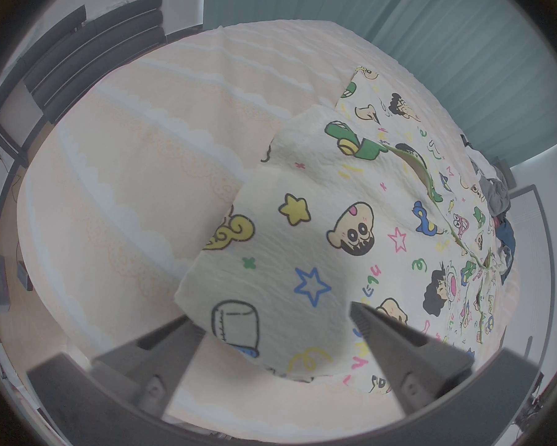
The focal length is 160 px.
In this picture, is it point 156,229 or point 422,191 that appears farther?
point 422,191

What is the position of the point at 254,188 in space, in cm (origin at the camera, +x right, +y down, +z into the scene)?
(-1.6, -2.3, 10.6)

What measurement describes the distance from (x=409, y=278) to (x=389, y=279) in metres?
0.028

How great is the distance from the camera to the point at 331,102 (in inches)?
6.48

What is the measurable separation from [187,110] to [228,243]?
0.417 feet

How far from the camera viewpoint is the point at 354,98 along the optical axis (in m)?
0.165

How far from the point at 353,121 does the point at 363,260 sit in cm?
15.0

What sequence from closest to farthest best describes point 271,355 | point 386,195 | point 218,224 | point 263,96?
point 271,355 < point 218,224 < point 386,195 < point 263,96

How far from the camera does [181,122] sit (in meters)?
0.109

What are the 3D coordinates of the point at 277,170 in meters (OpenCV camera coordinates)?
(-0.001, -0.038, 0.112)

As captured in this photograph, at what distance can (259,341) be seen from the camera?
0.070 metres

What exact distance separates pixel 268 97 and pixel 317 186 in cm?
11.4

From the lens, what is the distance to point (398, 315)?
99 mm

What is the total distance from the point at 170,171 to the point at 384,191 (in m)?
0.167

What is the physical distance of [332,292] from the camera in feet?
0.313

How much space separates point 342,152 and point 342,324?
0.372ft

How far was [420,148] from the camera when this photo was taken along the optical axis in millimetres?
178

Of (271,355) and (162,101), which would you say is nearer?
(271,355)

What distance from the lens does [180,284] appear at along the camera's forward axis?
7.4 centimetres

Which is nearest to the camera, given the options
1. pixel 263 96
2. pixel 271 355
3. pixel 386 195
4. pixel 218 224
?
pixel 271 355

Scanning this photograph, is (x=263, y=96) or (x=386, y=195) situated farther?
(x=263, y=96)

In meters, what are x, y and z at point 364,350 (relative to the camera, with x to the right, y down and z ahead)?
(0.058, 0.086, 0.081)

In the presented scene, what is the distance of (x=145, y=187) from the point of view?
89mm
